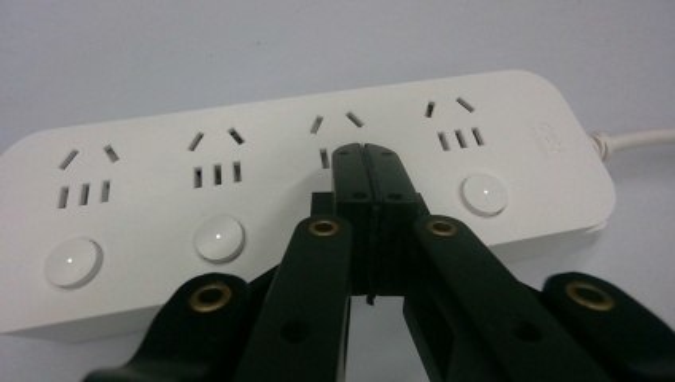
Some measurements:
> Estimate the camera's range to the strip at (x=198, y=177).
[a] 33.6 centimeters
[b] 11.5 centimeters
[c] 19.7 centimeters
[b] 11.5 centimeters
> Work out how far point (x=398, y=343) is from the camera's viewpoint.
[a] 12.2 centimeters
[b] 17.2 centimeters
[a] 12.2 centimeters
> Please compare point (x=239, y=93) and point (x=234, y=292) and say which is nearer to the camera.
[a] point (x=234, y=292)
[b] point (x=239, y=93)
[a] point (x=234, y=292)
> What's the depth to point (x=80, y=187)?
[a] 11.0 centimeters
[b] 4.1 centimeters
[c] 6.8 centimeters
[d] 18.0 centimeters
[a] 11.0 centimeters
> For this image, determine the depth of point (x=182, y=207).
[a] 19.6 centimeters
[b] 10.8 centimeters
[b] 10.8 centimeters
> From this vantage point, how far off is point (x=384, y=276)?
[a] 2.1 centimeters
[b] 1.1 centimeters
[c] 4.2 centimeters
[d] 8.4 centimeters
[d] 8.4 centimeters
